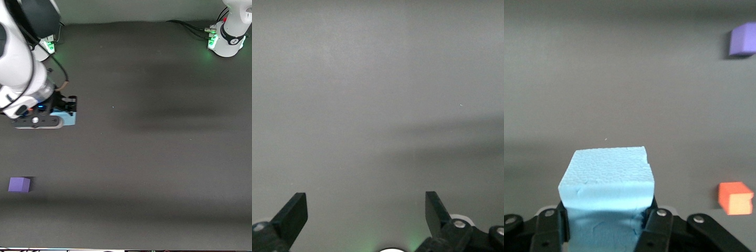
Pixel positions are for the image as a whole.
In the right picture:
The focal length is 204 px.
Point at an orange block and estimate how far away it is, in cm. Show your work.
Position in the image: (735, 197)
Edges: (735, 182), (735, 214)
Span in pixels = 214 - 182 = 32 px
Physical span ≈ 8.9 cm
Depth = focal length · physical span / span in pixels = 204 · 8.9 / 32 = 56.7 cm
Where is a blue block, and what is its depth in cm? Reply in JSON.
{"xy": [607, 175], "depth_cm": 14.0}
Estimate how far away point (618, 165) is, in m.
0.154
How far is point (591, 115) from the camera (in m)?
0.555
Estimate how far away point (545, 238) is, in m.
0.089
